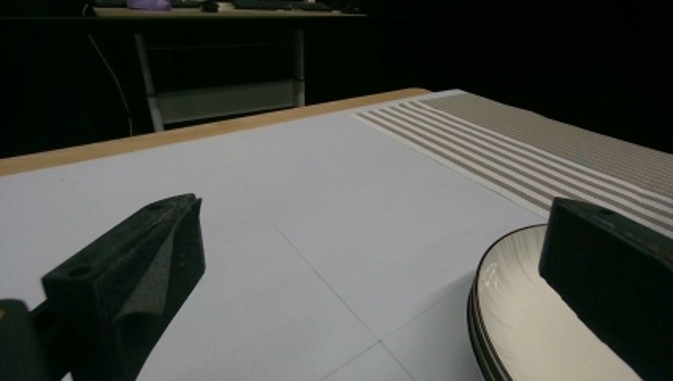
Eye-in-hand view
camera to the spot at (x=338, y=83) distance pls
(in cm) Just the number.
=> 182.9
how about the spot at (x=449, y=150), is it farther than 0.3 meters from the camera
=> Yes
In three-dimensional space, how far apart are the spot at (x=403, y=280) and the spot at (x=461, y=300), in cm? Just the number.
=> 4.1
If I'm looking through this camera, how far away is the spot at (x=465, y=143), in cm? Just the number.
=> 46.7
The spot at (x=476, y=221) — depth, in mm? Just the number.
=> 319
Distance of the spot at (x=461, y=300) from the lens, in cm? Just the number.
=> 24.0
